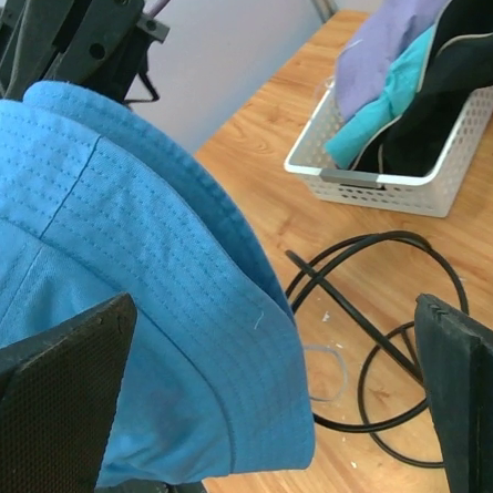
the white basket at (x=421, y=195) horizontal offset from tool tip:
14.6 centimeters right
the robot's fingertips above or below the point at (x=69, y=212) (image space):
below
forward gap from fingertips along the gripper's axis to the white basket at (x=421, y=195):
30.0 centimeters
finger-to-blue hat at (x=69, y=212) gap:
10.1 centimeters
